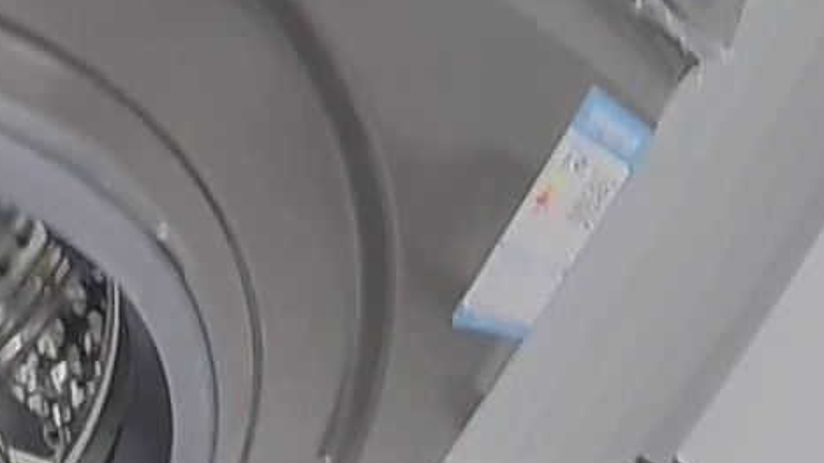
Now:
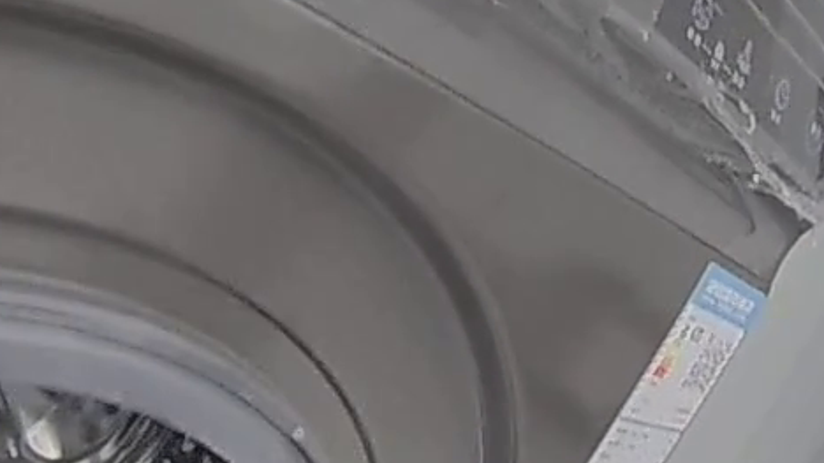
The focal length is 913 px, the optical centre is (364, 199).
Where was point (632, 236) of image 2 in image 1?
[512, 49]
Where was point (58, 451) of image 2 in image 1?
out of view
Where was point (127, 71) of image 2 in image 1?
out of view
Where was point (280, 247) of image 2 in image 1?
[145, 25]
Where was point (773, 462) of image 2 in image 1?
[674, 351]
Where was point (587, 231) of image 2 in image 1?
[467, 35]
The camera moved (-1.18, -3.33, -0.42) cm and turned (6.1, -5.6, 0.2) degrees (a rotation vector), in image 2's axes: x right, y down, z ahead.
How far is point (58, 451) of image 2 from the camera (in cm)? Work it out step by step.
Same point in image 1: out of view, so can't triangulate
Depth by eye ≈ 59.8 cm
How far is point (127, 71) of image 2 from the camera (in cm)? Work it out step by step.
Same point in image 1: out of view, so can't triangulate
Depth by eye ≈ 20.2 cm
